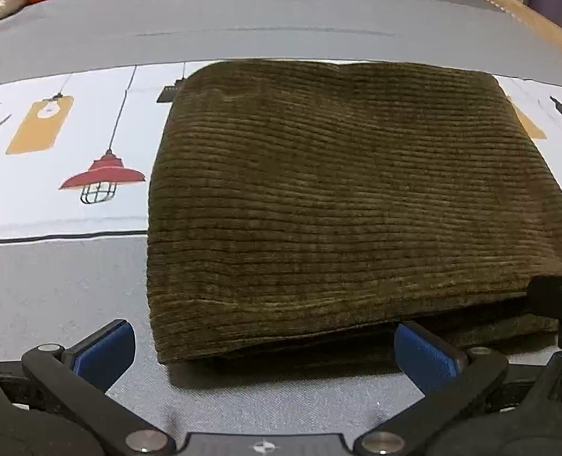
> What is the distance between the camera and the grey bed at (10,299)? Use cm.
24.4 centimetres
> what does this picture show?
A gripper's view of a folded brown ribbed cloth item on a grey fabric with a lamp-print band.
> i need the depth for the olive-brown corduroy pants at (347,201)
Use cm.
27.2 centimetres
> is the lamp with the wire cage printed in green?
No, its shade is red.
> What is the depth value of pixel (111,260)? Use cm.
27.8 centimetres
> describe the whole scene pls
A folded olive-brown ribbed fabric item, like corduroy, lies on a grey cloth surface. A white band printed with hanging lamps, including a red one, runs across the cloth behind it. Two dark gripper fingers with blue pads show at the bottom of the frame.
